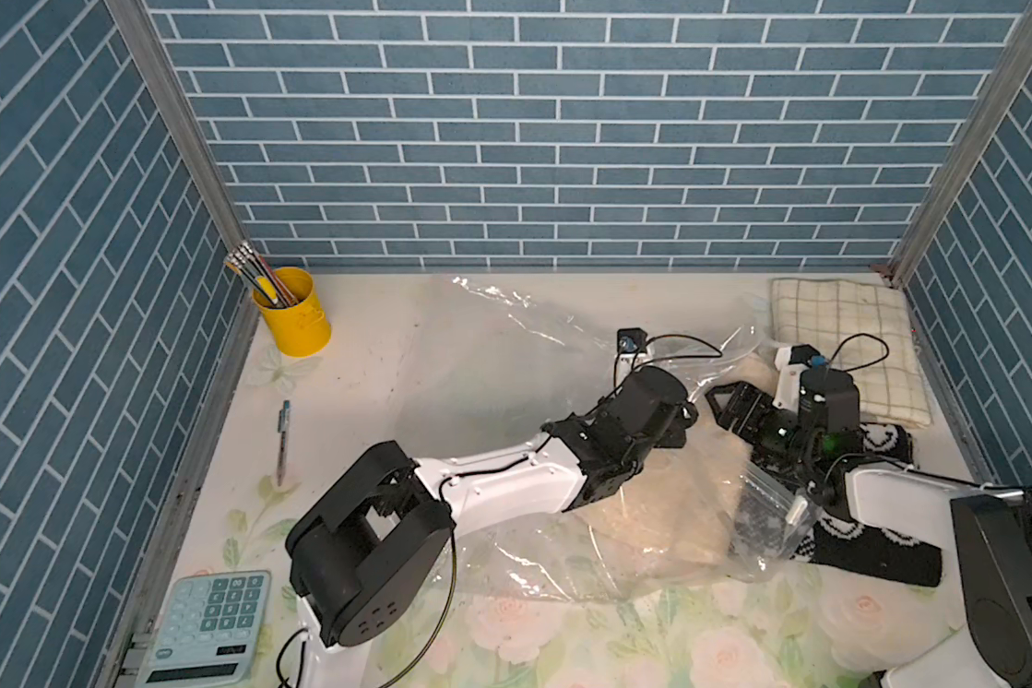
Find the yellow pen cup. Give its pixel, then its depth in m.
(301, 327), 1.053 m
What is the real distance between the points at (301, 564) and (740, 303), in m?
0.88
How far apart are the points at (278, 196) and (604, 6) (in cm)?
61.7
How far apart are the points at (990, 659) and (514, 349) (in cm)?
74.8
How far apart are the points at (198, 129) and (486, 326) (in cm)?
53.2
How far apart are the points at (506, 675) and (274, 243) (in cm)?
83.5
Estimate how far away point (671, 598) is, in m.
0.86
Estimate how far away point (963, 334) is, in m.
1.10
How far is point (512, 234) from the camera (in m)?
1.21
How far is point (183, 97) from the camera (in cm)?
99.1
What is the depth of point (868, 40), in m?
0.94
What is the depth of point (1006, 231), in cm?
99.7
